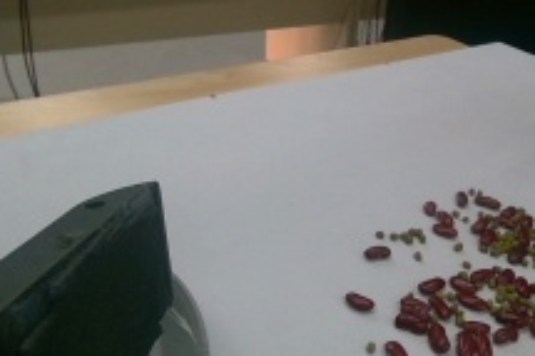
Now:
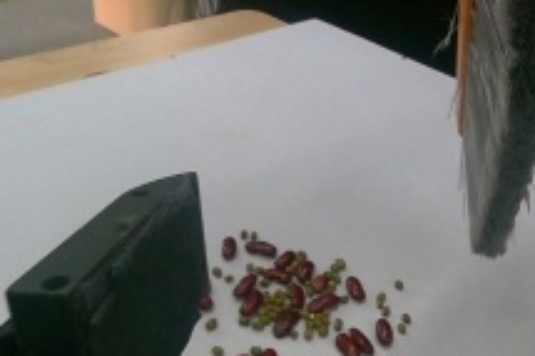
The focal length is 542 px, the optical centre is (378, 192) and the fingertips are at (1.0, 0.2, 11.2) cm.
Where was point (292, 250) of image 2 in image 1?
[513, 206]
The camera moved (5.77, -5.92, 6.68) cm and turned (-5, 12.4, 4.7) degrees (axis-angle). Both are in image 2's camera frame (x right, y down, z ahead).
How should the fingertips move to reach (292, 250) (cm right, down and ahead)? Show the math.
Same point in image 1: (513, 206)
Lens distortion: small
With the camera's turn undone = (513, 206) rotated by (5, -12.4, -4.7) degrees = (392, 153)
Shift in x = 392 - 292 = 100 px
Pixels from centre = 392 - 378 = 14 px
Depth = (focal length * move right - pixels from centre * move ahead) / shift = (542 * 5.77 - 14 * 6.68) / 100 = (3127.34 - 93.52) / 100 = 3033.82 / 100 = 30.3 cm
Right of the camera = (x - centre x) * depth / focal length = (292 - 378) * 30.3 / 542 = -4.8 cm
Down from the camera = (y - centre y) * depth / focal length = (250 - 192) * 30.3 / 542 = 3.2 cm
Offset = (right, down, depth) - fingertips = (-4.8, 3.2, 30.3) - (1.0, 0.2, 11.2) = (-5.8, 3.0, 19.1) cm
Between the fingers? no
